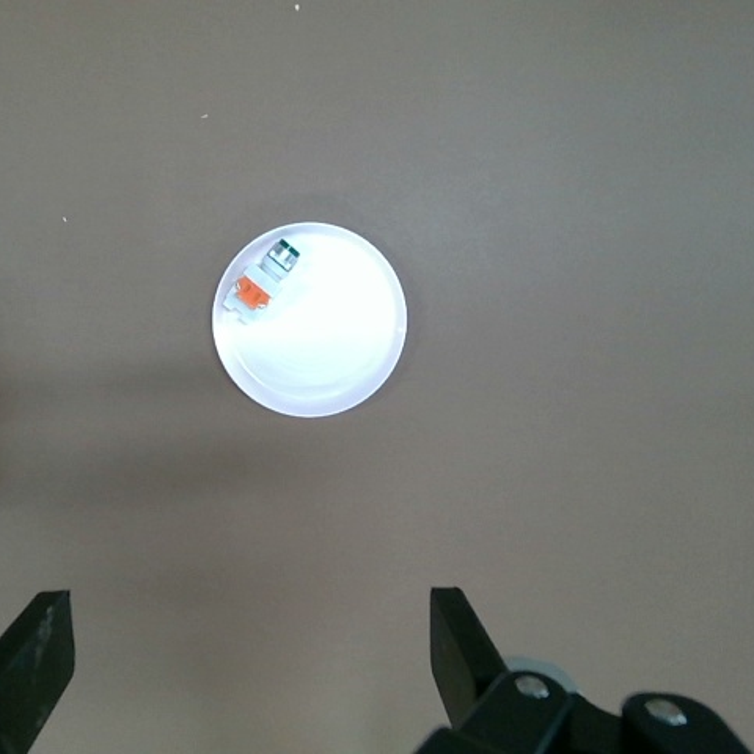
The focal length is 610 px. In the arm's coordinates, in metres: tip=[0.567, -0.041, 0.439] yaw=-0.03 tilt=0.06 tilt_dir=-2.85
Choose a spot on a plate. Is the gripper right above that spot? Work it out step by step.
Plate: at (324, 344)
Spot straight below the gripper: (301, 379)
Gap right in the image ≈ 0.023 m
Gap up in the image ≈ 0.034 m
Image right, in the arm's axes = (cos(yaw), sin(yaw)) = (cos(-0.03), sin(-0.03)) = (1.000, -0.030)
Image up, in the arm's axes = (-sin(yaw), cos(yaw)) = (0.030, 1.000)
Move = gap right × image right + gap up × image up = 0.023 × (1.000, -0.030) + 0.034 × (0.030, 1.000) = (0.024, 0.033) m
Target = tip + move = (0.567, -0.041) + (0.024, 0.033) = (0.591, -0.008) m
Length of the move = √(0.024² + 0.033²) = 0.041 m
Lined up (within 0.02 m)? 0.041 ≥ 0.02, so no
